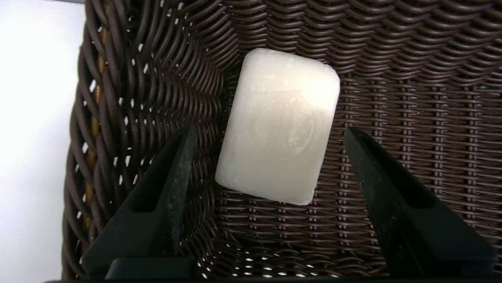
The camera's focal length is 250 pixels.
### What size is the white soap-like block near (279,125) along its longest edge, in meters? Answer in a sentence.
In real life, the white soap-like block near (279,125) is about 0.087 metres long.

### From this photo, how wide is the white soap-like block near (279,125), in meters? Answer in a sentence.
The estimated width of the white soap-like block near (279,125) is 0.060 metres.

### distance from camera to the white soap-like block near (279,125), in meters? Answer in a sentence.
The photo places the white soap-like block near (279,125) at a depth of 0.147 metres.

